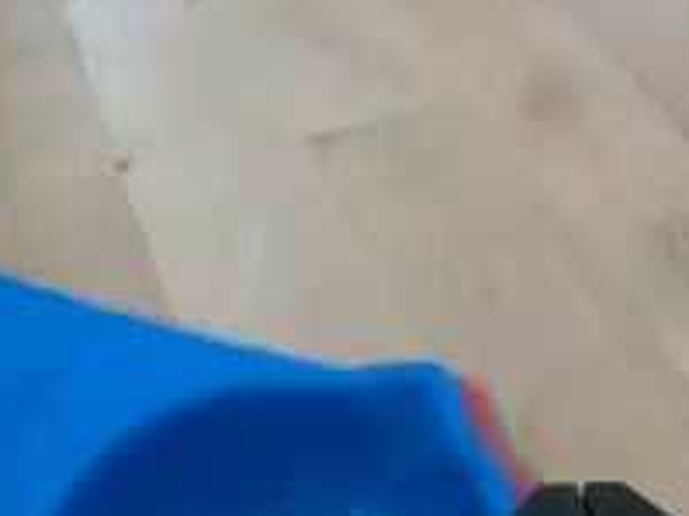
Measured from the camera, is the point at x=233, y=320 farther than the point at x=341, y=122?
Answer: nope
Ranking the point at x=680, y=105 and the point at x=230, y=465 by distance from the camera, which comes out farther?
Answer: point at x=680, y=105
How far are the point at x=680, y=105 and the point at x=64, y=254 from each other in meters? No need to be exact. Leave out the unit.
Answer: 0.16
what is distance of the point at x=316, y=254 to the camera
Use meters. No need to be exact. Leave out the unit.
Answer: 0.26
